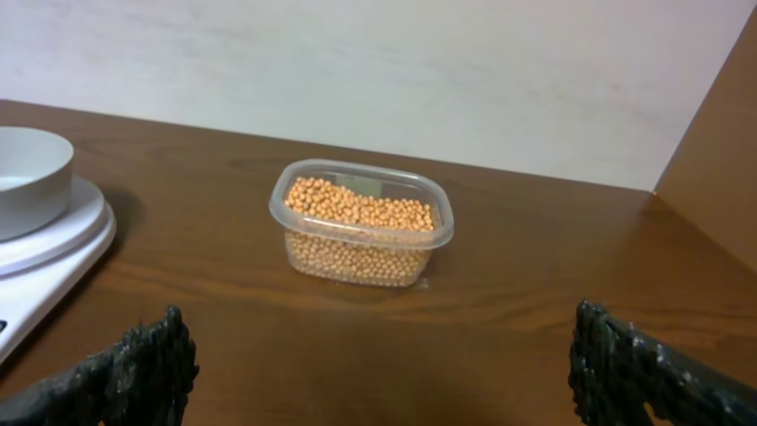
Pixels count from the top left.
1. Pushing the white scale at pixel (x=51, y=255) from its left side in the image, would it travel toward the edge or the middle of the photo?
the middle
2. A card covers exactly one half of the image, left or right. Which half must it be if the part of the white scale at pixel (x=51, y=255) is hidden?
left
